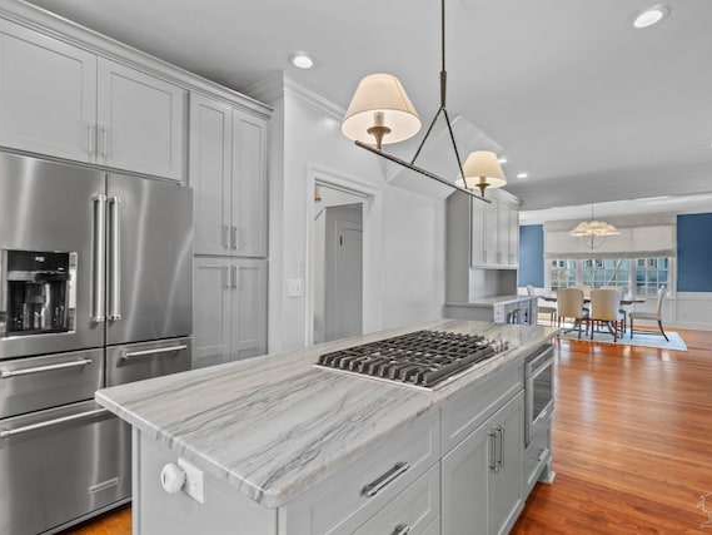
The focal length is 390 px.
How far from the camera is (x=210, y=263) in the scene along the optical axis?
98.8 inches

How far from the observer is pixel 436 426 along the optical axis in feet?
4.01

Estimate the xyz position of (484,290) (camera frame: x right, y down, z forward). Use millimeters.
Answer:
(1932, 337, 5831)

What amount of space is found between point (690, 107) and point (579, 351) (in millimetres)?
4049

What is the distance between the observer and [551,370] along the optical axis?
7.94ft

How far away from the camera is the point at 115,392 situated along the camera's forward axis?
1.27 m

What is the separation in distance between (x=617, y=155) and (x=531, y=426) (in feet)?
12.9

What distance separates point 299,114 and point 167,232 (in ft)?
4.29

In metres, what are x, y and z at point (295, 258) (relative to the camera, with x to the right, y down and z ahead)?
(-0.43, -0.06, 2.84)

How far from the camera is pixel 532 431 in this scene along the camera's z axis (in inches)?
80.1

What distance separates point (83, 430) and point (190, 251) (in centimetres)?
102

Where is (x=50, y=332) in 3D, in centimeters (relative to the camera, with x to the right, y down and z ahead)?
(-140, 30, 184)

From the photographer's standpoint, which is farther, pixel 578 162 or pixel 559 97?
pixel 578 162

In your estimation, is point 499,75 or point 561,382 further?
point 561,382

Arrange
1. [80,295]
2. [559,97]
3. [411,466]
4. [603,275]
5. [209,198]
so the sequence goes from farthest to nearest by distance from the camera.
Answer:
[603,275], [559,97], [209,198], [80,295], [411,466]

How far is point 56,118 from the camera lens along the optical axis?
189 centimetres

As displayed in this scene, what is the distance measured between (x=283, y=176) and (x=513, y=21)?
5.40 ft

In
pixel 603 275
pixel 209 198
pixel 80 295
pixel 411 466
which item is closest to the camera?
pixel 411 466

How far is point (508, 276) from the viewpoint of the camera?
6.51 meters

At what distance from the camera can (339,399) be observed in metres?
1.22

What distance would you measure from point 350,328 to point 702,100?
3.93m

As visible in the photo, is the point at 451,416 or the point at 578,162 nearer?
the point at 451,416

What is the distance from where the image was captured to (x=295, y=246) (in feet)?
9.28
